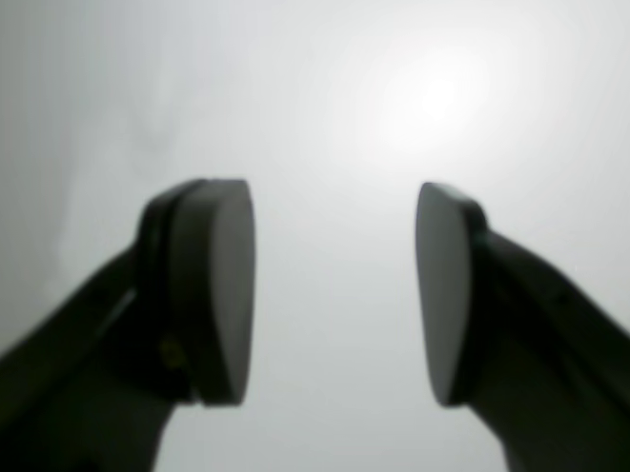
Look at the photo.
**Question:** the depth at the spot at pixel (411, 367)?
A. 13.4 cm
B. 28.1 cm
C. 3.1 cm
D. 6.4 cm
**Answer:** B

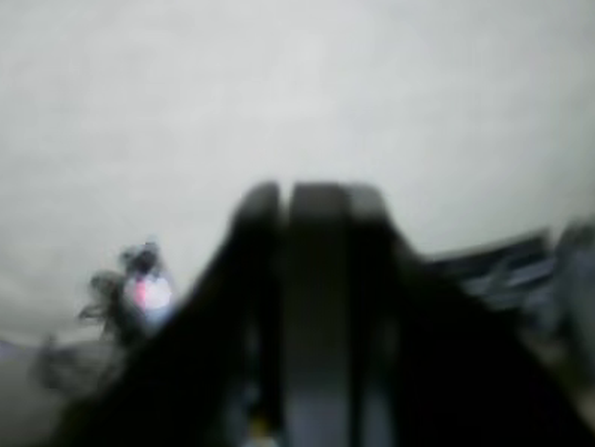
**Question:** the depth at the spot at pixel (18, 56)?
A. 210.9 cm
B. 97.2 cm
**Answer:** B

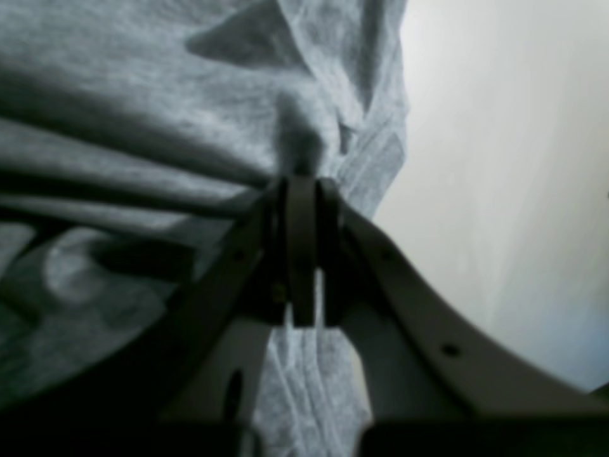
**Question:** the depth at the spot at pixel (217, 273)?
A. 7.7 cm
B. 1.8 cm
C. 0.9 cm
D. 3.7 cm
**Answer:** A

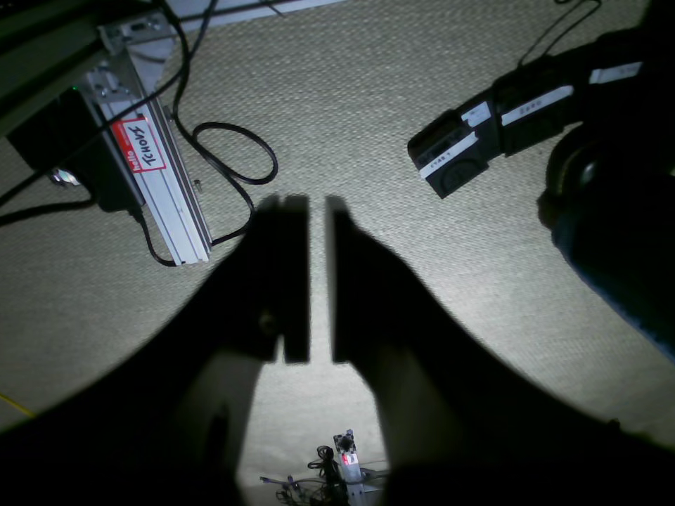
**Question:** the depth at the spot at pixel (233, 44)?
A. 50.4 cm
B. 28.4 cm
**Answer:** A

